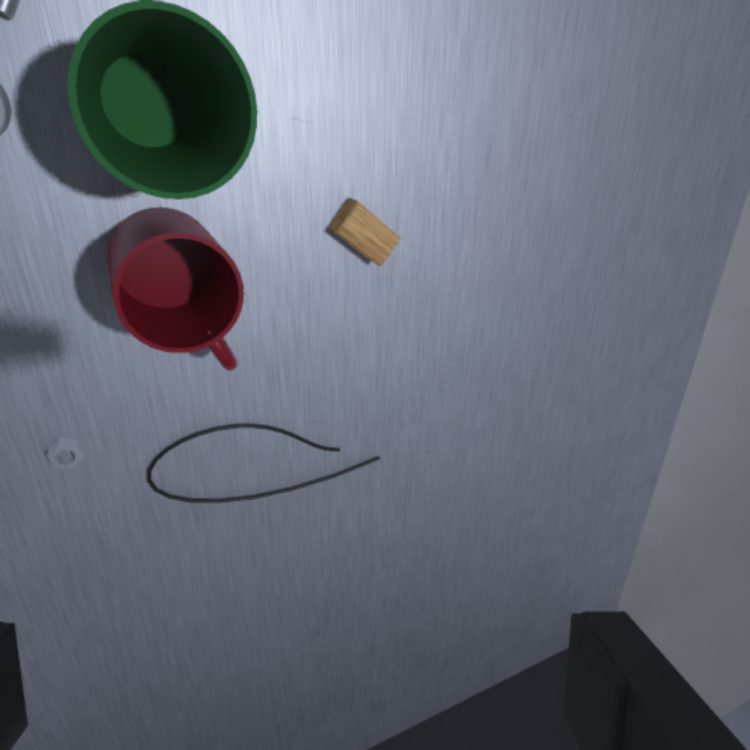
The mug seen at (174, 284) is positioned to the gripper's left.
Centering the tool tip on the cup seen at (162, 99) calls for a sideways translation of 0.11 m to the left.
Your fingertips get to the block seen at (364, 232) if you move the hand 0.01 m to the right, 0.09 m up and 0.34 m forward.
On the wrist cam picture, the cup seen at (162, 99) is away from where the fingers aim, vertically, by 0.17 m up.
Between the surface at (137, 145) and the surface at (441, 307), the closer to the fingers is the surface at (137, 145).
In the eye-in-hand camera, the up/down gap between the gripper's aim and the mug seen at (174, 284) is 0.06 m up.
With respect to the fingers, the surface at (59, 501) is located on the left.
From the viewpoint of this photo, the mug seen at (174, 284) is 0.38 m away.
